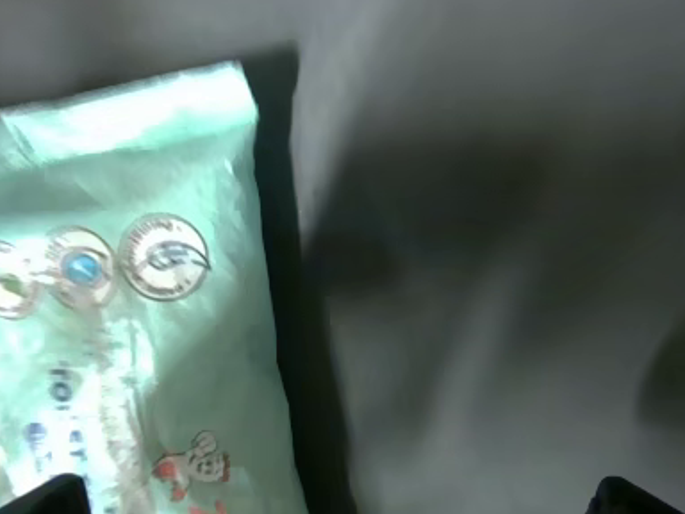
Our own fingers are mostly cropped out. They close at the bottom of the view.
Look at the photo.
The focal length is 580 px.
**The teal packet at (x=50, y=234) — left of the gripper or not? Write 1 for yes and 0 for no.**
1

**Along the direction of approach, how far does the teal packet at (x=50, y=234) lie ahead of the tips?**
2.3 cm or so.

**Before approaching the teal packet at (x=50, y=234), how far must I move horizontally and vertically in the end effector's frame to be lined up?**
You'd move 4.8 cm left and 3.9 cm up.

